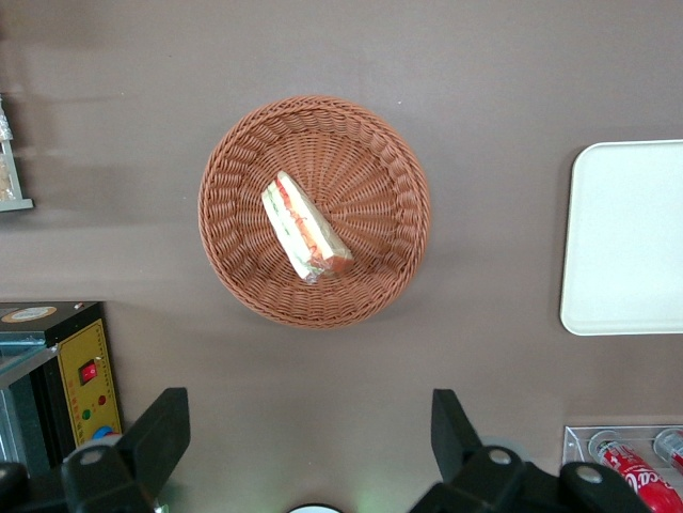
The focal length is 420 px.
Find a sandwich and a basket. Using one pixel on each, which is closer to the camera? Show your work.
Sandwich: at (303, 226), depth ~ 48.3 cm
Basket: at (375, 160), depth ~ 54.1 cm
Depths: 48.3 < 54.1
Closer: sandwich
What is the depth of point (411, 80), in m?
0.53
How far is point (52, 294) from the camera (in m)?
0.62
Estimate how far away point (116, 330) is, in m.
0.63
